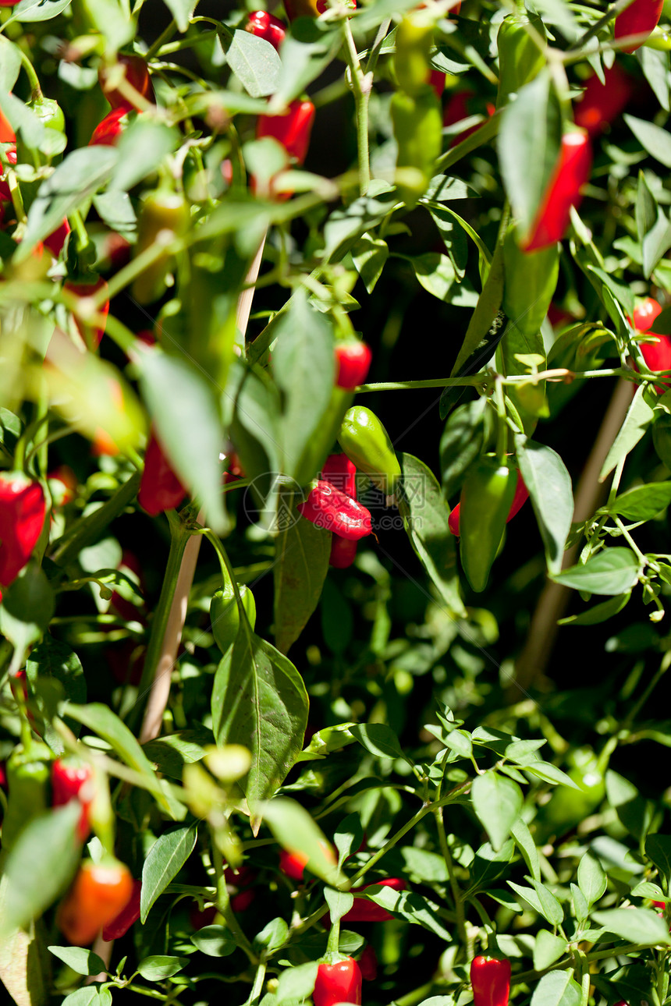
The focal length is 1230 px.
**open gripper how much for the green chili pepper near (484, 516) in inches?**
0.6 inches

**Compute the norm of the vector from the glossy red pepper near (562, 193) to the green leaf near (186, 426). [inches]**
5.6 inches

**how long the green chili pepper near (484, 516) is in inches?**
1.8 inches

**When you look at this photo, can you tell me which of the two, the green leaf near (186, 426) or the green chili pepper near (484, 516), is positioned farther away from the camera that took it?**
the green chili pepper

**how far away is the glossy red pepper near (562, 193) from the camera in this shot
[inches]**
14.4 inches

